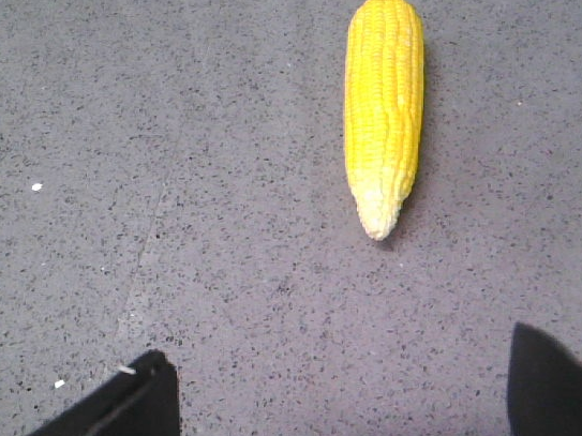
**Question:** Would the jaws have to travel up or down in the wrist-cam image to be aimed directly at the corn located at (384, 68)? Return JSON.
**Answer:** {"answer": "up"}

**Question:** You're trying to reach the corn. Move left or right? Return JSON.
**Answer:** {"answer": "right"}

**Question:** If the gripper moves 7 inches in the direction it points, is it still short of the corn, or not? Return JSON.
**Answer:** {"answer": true}

